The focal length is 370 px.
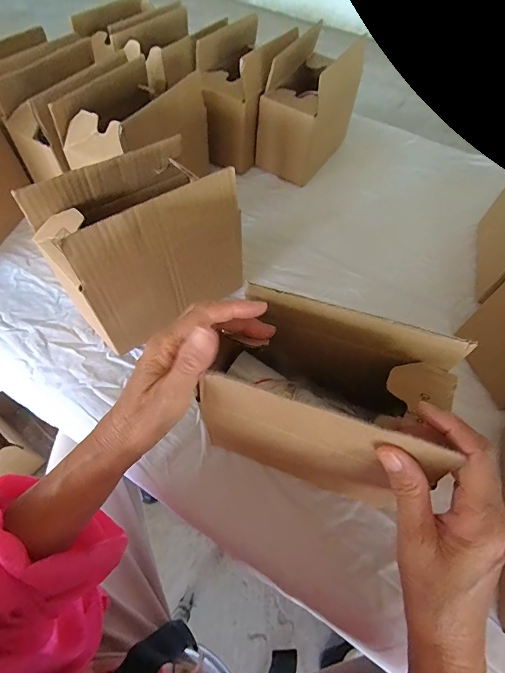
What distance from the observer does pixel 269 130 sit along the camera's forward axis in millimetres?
564

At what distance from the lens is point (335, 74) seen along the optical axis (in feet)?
1.629

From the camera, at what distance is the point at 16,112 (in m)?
0.468

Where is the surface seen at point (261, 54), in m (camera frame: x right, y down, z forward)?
(0.012, -0.389, 0.505)

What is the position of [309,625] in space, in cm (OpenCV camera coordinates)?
(12.6, 64.1, 81.2)

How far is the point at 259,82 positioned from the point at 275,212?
18.1 centimetres

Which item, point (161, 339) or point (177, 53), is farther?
point (177, 53)

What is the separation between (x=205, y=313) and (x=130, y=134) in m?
0.274

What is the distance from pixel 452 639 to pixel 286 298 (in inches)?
8.63

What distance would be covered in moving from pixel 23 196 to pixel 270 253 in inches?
11.36

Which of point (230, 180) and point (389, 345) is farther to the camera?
point (230, 180)

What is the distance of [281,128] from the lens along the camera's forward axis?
552mm

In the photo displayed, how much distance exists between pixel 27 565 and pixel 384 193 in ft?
2.068

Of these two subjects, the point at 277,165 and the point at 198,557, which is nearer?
the point at 277,165

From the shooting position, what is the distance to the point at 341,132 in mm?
648

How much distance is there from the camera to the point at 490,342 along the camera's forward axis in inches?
15.33

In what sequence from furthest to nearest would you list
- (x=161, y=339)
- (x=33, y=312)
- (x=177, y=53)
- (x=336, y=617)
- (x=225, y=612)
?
(x=225, y=612)
(x=177, y=53)
(x=33, y=312)
(x=336, y=617)
(x=161, y=339)

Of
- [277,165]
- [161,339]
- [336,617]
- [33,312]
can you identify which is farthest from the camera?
[277,165]

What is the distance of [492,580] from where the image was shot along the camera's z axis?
198mm

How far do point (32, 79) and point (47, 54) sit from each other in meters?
0.042

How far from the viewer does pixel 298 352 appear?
340 mm

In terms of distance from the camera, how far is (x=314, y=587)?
0.327 m

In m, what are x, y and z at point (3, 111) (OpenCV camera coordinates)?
(-0.317, -0.286, 0.465)
